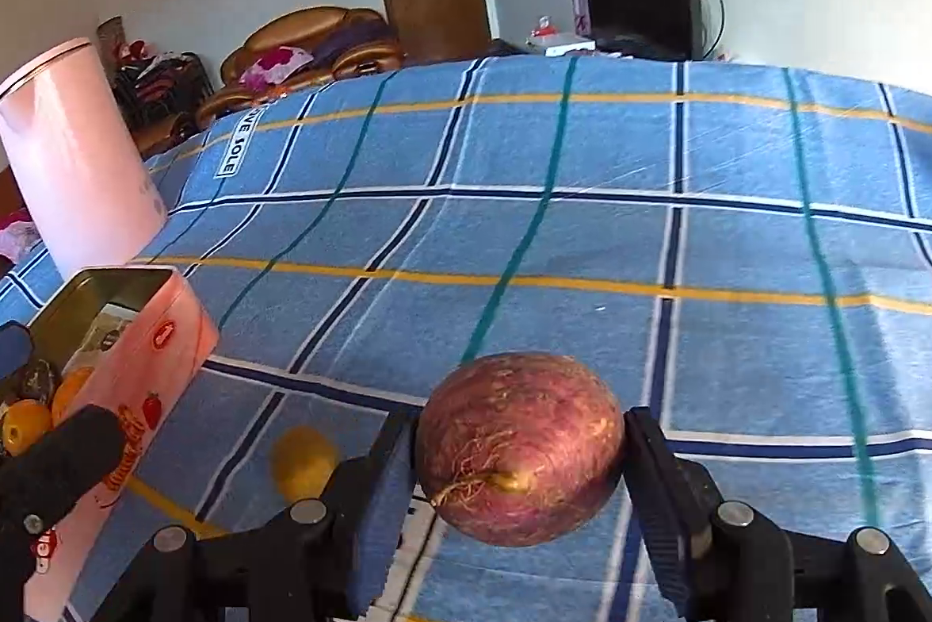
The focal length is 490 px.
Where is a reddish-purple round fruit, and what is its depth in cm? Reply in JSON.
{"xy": [521, 448], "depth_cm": 9.0}
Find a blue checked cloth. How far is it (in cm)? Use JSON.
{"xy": [671, 238], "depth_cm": 24.3}
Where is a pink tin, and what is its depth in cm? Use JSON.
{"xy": [140, 381], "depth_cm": 17.8}
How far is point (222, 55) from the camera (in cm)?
321.0
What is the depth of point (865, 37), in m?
0.84
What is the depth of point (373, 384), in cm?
19.3
